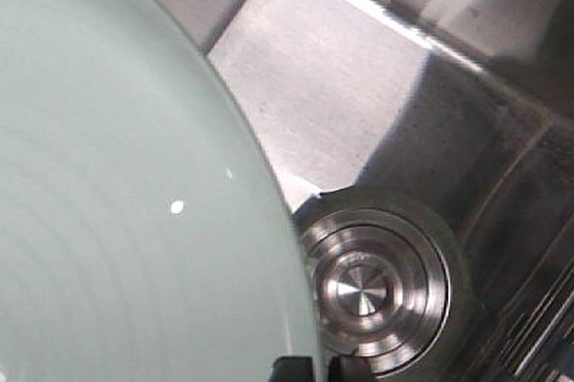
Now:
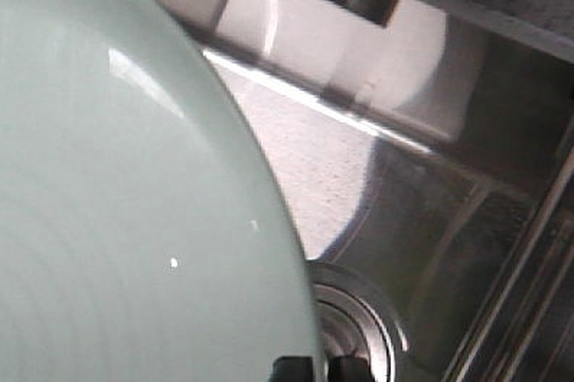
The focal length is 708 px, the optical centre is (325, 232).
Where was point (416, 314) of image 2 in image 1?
[475, 251]
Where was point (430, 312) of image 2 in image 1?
[489, 251]
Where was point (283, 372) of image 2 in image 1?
on the gripper
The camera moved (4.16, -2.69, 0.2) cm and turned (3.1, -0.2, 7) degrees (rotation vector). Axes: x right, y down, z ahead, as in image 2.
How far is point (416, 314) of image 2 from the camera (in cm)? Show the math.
In image 1: (475, 251)
Lens distortion: small
Corrected for the turn = (475, 251) rotated by (-3.1, 0.2, -7) degrees = (481, 271)
Parallax in x = 481 - 416 = 65 px
Pixels from centre = 481 - 325 = 156 px
Depth = (focal length · move right - pixels from centre · move ahead) / parallax = (708 · 4.16 - 156 · 0.2) / 65 = (2945.28 - 31.2) / 65 = 2914.08 / 65 = 44.8 cm
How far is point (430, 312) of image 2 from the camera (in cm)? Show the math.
In image 1: (489, 251)
Lens distortion: small
Corrected for the turn = (489, 251) rotated by (-3.1, 0.2, -7) degrees = (495, 269)
Parallax in x = 495 - 430 = 65 px
Pixels from centre = 495 - 325 = 170 px
Depth = (focal length · move right - pixels from centre · move ahead) / parallax = (708 · 4.16 - 170 · 0.2) / 65 = (2945.28 - 34) / 65 = 2911.28 / 65 = 44.8 cm
